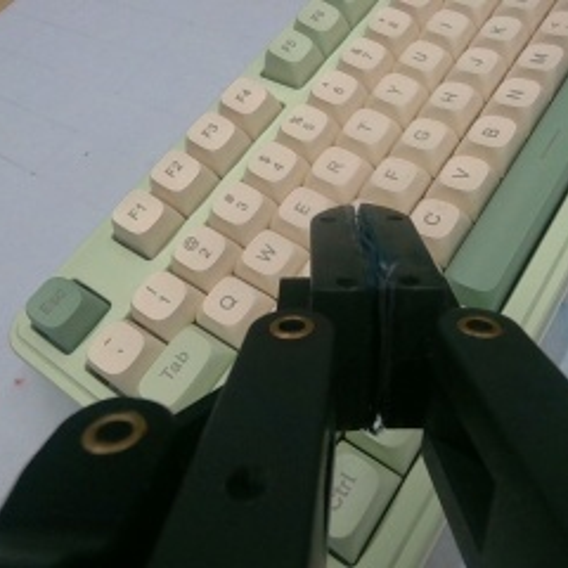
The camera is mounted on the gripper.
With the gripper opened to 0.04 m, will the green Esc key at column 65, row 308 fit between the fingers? Yes.
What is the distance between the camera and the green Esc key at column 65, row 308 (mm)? 153
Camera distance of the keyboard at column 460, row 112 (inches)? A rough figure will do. 7
